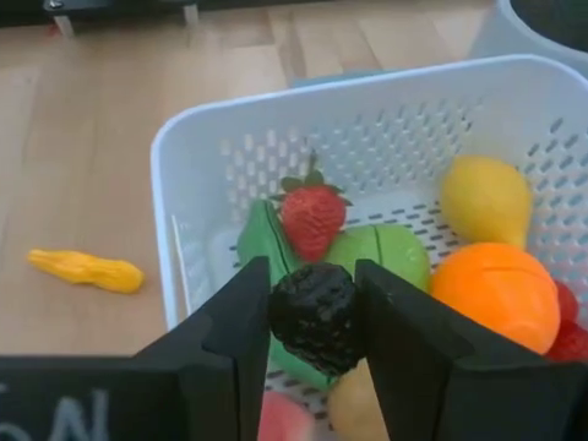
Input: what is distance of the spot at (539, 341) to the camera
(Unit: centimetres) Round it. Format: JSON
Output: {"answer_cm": 17}
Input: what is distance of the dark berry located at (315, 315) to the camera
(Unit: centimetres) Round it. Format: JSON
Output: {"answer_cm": 9}
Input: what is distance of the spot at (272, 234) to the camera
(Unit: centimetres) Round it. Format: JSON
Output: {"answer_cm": 20}
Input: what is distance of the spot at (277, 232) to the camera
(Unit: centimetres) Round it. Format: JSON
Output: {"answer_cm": 20}
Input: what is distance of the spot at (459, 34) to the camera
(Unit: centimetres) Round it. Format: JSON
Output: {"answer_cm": 35}
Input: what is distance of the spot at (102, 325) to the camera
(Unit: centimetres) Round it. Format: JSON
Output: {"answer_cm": 20}
